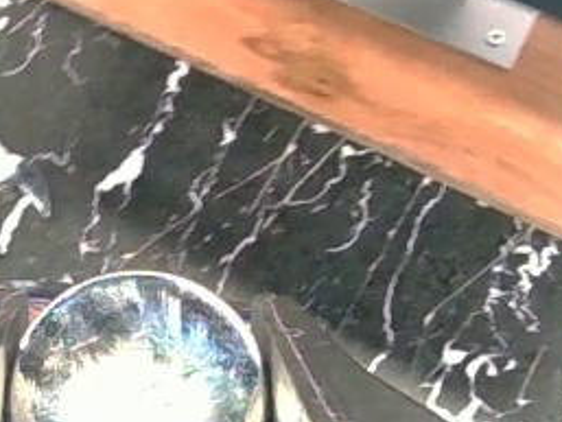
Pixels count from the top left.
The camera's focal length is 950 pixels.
Prompt: Measure the surface at (560, 232) to the surface at (106, 182), straight line. Measure in cm. Roughly is fine. Tell me briefly.
Response: roughly 21 cm

Prompt: How far does the camera sit from the surface at (477, 228) (cm)? Roughly is fine. Tell me briefly.
Response: About 45 cm from the camera.

Prompt: I want to know how far the surface at (106, 182) is from the camera. Measure in cm. Roughly is fine. Tell me briefly.
Response: Close to 46 cm.

Prompt: How far from the camera would you say the surface at (200, 106) is (cm)? Roughly is fine. Tell me briefly.
Response: That's 47 cm.

Prompt: How far away from the viewer does the surface at (560, 232) sit (cm)? Roughly is fine. Tell me briefly.
Response: Roughly 45 cm from the viewpoint.

Prompt: Compute the norm of the vector from the surface at (200, 106) to the surface at (541, 112). Measure in cm. Roughly is fine. Tell me briefly.
Response: Straight line: 16 cm.

Prompt: How far off is the surface at (420, 73) from whoever took this picture (cm)? Roughly is fine. Tell me briefly.
Response: About 46 cm from the camera.

